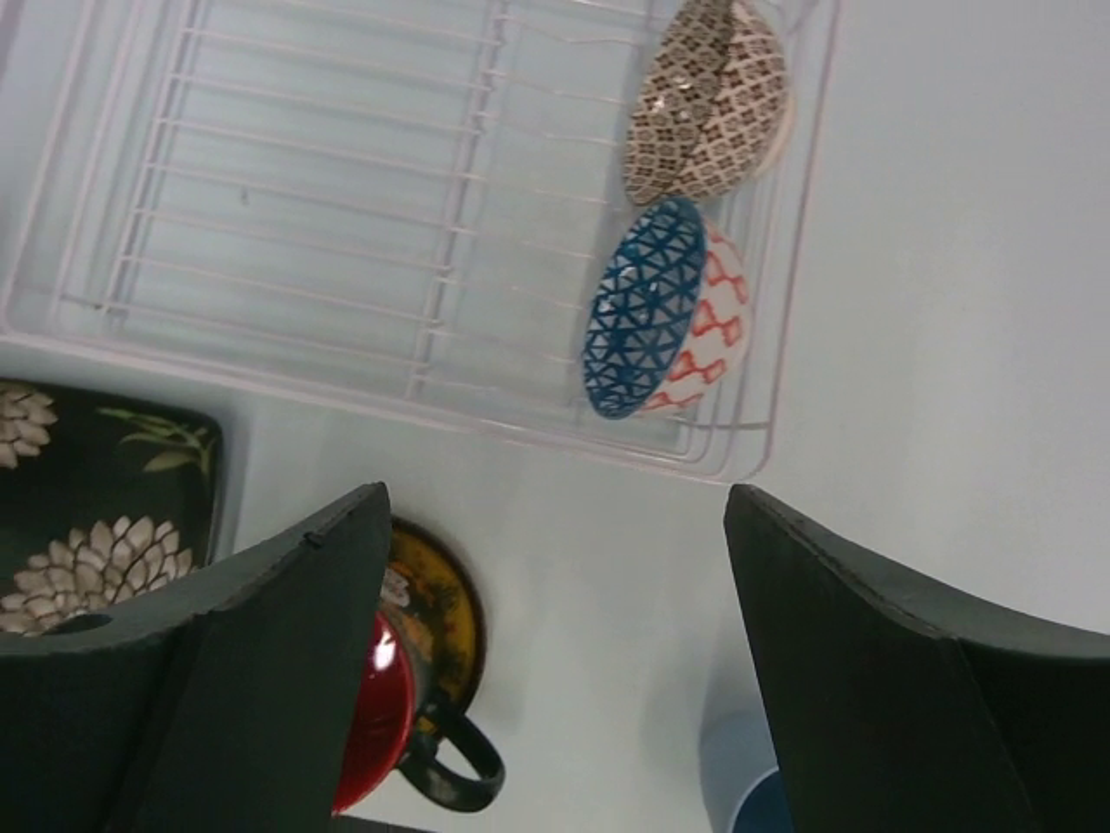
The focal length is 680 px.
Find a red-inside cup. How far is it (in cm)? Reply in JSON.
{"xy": [375, 741], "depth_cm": 30.9}
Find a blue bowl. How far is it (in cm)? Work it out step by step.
Location: (646, 302)
Endpoints: (601, 415), (686, 198)
Span in the image = √((686 − 601)² + (415 − 198)²) = 233 px
Actual span ≈ 12.3 cm
Distance from the camera = focal length × actual span / span in the image = 680 × 12.3 / 233 = 35.9 cm
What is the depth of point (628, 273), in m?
0.396
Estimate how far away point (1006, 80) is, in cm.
46.4
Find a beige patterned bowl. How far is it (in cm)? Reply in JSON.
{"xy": [737, 143], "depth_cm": 35.2}
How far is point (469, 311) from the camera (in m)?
0.440
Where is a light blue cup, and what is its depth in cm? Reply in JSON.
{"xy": [741, 781], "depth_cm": 32.0}
